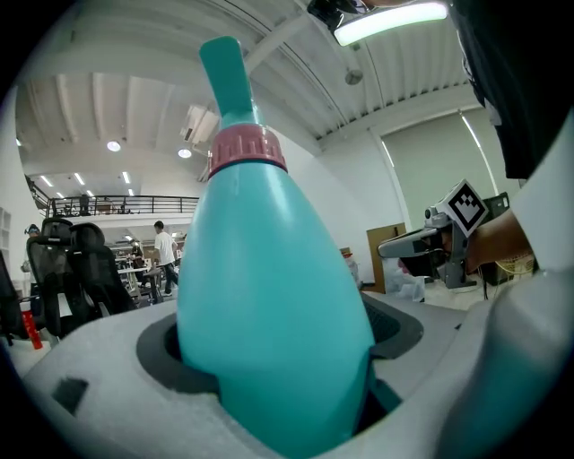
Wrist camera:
- Camera distance of pixel [343, 234]?
A: 7.6 feet
B: 3.8 feet
C: 1.9 feet
D: 0.9 feet
- A
- Which is more close to camera, pixel [363, 136] or pixel [326, 106]?
A: pixel [326, 106]
B: pixel [363, 136]
- A
- Distance between pixel [380, 203] and pixel [311, 122] please
A: 10.3 feet
B: 5.7 feet
C: 32.8 feet
D: 18.3 feet
- B
- I want to know how far pixel [311, 122] is from the camera.
A: 2.8 feet
B: 6.1 feet
- B
